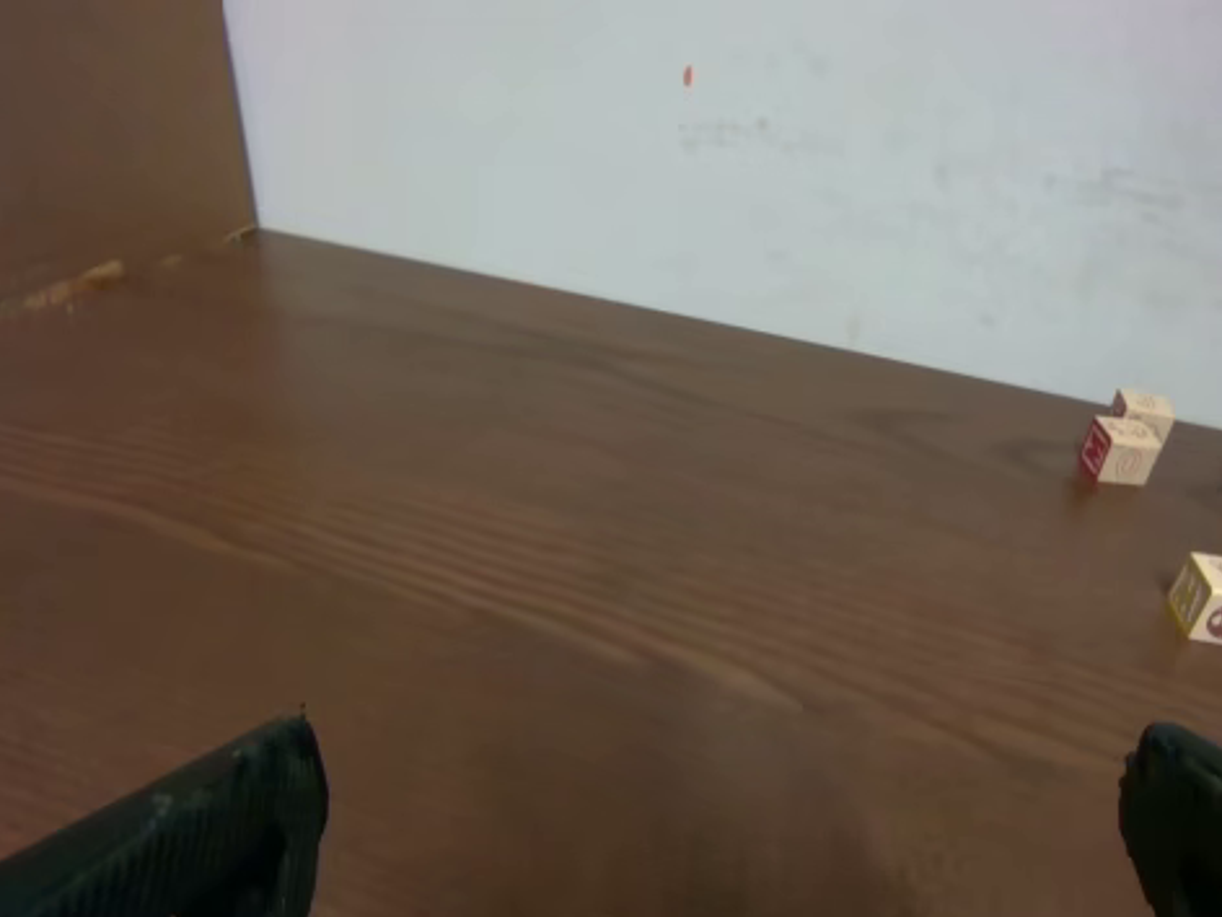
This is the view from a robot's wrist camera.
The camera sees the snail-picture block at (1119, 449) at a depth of 486 mm.
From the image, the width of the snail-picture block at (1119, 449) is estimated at 39 mm.
